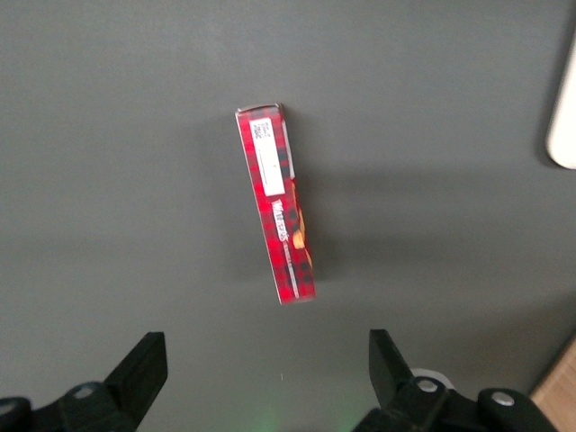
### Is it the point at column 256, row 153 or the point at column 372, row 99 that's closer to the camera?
the point at column 256, row 153

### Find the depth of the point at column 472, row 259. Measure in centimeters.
about 47.2 cm

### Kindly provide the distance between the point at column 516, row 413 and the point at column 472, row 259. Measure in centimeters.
about 42.7 cm

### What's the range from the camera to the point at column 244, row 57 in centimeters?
about 39.5 cm

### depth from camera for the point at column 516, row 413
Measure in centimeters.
about 9.0 cm

